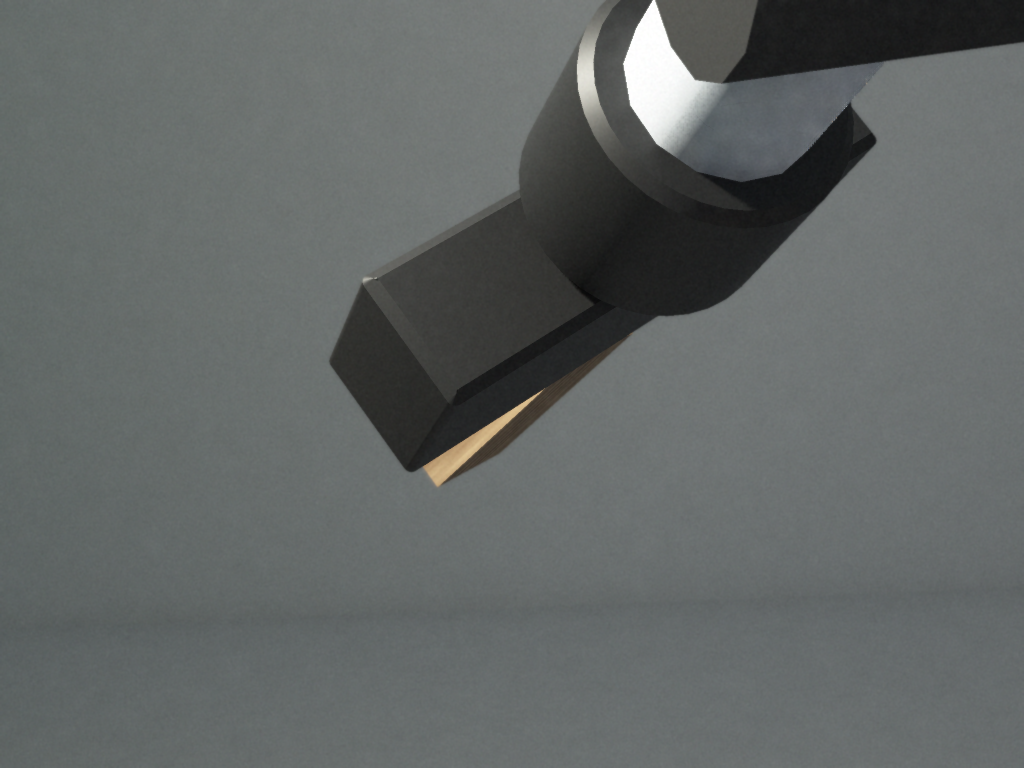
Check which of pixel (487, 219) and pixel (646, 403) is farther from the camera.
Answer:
pixel (646, 403)
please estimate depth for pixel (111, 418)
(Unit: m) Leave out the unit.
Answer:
3.38
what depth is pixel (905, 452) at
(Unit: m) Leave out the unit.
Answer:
3.12
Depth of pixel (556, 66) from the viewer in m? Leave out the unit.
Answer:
3.02
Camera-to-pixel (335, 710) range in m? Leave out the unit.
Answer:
2.97
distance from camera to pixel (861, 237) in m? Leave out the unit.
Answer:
3.01
